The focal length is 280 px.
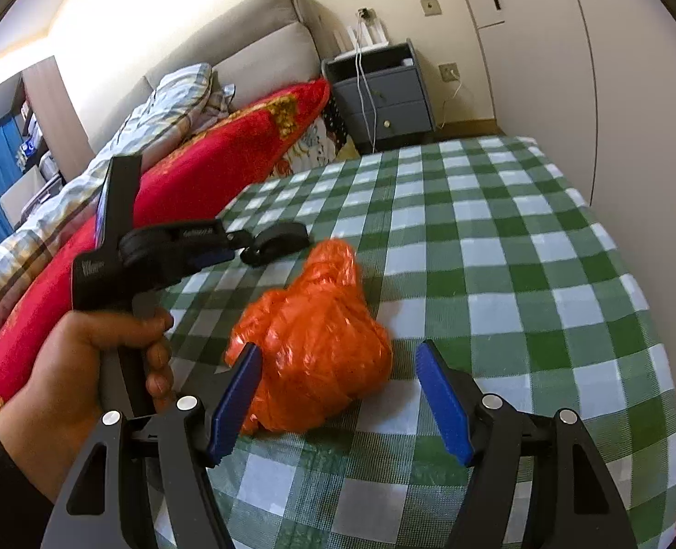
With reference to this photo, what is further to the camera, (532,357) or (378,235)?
(378,235)

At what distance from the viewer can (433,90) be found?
3.457 ft

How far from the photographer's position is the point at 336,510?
0.331 ft

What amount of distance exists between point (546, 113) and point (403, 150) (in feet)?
1.741

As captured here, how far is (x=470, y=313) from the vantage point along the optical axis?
158mm

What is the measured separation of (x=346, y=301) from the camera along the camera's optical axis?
141 millimetres

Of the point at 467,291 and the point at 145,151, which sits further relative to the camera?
the point at 145,151

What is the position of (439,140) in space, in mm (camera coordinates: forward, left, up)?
(1147, -472, 621)

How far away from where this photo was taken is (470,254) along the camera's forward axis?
192mm

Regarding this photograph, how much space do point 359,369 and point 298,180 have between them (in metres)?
0.371

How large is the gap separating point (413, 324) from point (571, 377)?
103 mm

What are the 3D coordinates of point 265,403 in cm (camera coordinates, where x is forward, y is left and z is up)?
(11.9, 3.4, -6.0)

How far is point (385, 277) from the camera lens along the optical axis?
0.207 m

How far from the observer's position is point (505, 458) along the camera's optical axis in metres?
0.049

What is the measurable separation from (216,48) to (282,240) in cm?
120.3

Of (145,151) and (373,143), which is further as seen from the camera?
(373,143)

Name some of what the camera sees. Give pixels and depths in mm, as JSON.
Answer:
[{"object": "crumpled orange plastic bag", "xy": [312, 344], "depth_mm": 117}, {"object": "green-checked bed cover", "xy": [499, 252], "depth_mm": 183}]

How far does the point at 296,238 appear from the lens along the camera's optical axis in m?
0.270
